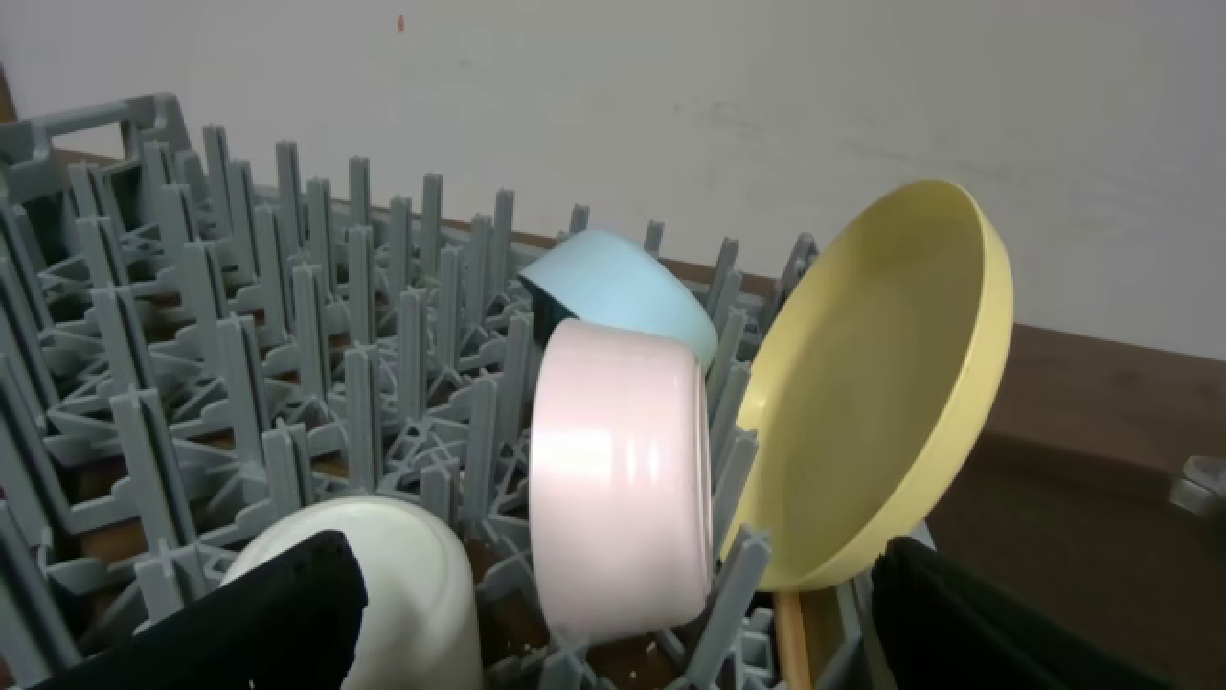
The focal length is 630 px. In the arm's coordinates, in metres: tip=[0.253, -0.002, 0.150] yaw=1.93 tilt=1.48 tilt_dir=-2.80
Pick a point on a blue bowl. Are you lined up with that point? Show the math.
Blue bowl: pixel (623, 298)
Where the gripper would land if lowered straight down: below the picture
Gap right in the picture ~ 0.014 m
Gap up in the picture ~ 0.196 m
Picture right, in the arm's axes = (cos(yaw), sin(yaw)) = (cos(1.93), sin(1.93)) = (-0.352, 0.936)
Picture up, in the arm's axes = (-sin(yaw), cos(yaw)) = (-0.936, -0.352)
Move = gap right * picture right + gap up * picture up = 0.014 * (-0.352, 0.936) + 0.196 * (-0.936, -0.352) = (-0.188, -0.056) m
Goal = tip + move = (0.253, -0.002) + (-0.188, -0.056) = (0.065, -0.058) m
Length of the move = sqrt((-0.188)**2 + (-0.056)**2) = 0.196 m
Lined up (within 0.02 m)? 0.196 >= 0.02, so no
